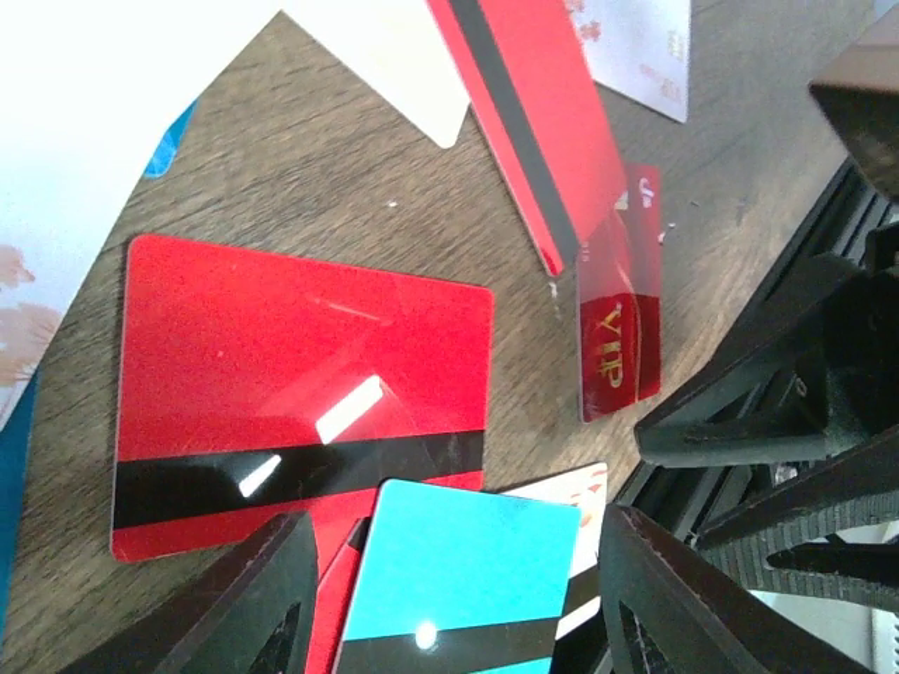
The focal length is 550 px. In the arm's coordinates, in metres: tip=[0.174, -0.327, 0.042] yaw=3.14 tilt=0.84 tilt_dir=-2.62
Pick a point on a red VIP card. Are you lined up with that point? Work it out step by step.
Red VIP card: at (620, 263)
Going straight down, the gripper lands at: (352, 497)
Error right in the picture ≈ 0.109 m
Error up in the picture ≈ 0.055 m
Picture right, in the arm's axes = (cos(yaw), sin(yaw)) = (cos(3.14), sin(3.14)) = (-1.000, 0.002)
Picture up, in the arm's axes = (-sin(yaw), cos(yaw)) = (-0.002, -1.000)
Move = error right × picture right + error up × picture up = 0.109 × (-1.000, 0.002) + 0.055 × (-0.002, -1.000) = (-0.109, -0.055) m
Goal = tip + move = (0.174, -0.327) + (-0.109, -0.055) = (0.065, -0.382) m
Distance to move = √((-0.109)² + (-0.055)²) = 0.122 m
Lined up (within 0.02 m)? 0.122 ≥ 0.02, so no
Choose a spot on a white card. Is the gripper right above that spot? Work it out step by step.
White card: at (635, 41)
Going straight down, the gripper lands at: (352, 497)
Error right in the picture ≈ 0.116 m
Error up in the picture ≈ 0.132 m
Picture right, in the arm's axes = (cos(yaw), sin(yaw)) = (cos(3.14), sin(3.14)) = (-1.000, 0.002)
Picture up, in the arm's axes = (-sin(yaw), cos(yaw)) = (-0.002, -1.000)
Move = error right × picture right + error up × picture up = 0.116 × (-1.000, 0.002) + 0.132 × (-0.002, -1.000) = (-0.116, -0.132) m
Goal = tip + move = (0.174, -0.327) + (-0.116, -0.132) = (0.058, -0.459) m
Distance to move = √((-0.116)² + (-0.132)²) = 0.176 m
Lined up (within 0.02 m)? 0.176 ≥ 0.02, so no
